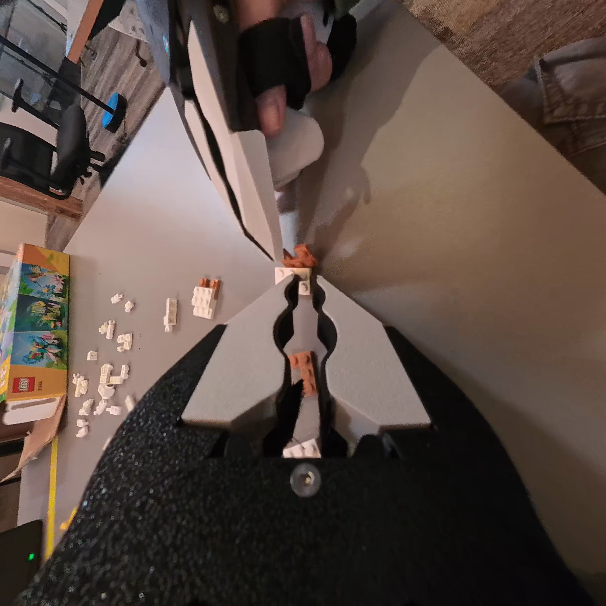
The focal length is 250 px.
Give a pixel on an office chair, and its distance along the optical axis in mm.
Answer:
(70, 144), 1683 mm

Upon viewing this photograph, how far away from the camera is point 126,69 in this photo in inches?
107.92

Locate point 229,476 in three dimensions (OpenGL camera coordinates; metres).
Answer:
(-0.014, -0.034, -0.050)

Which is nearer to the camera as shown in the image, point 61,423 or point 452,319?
point 452,319

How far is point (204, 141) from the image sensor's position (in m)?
0.143

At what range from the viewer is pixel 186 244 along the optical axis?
0.246m

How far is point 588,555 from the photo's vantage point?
0.080 metres

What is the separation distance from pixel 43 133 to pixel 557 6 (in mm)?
4452

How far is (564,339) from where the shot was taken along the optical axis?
9.0cm

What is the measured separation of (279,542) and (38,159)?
287.8 centimetres

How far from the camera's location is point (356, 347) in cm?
8.6

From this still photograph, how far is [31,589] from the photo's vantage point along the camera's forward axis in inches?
1.61

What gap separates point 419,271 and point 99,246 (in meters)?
0.449

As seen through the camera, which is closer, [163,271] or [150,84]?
[163,271]

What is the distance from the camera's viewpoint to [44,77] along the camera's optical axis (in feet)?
12.956

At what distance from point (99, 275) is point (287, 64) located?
1.277ft

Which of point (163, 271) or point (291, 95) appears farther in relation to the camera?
point (163, 271)

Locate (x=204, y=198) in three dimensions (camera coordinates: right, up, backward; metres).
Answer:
(-0.092, 0.098, -0.238)
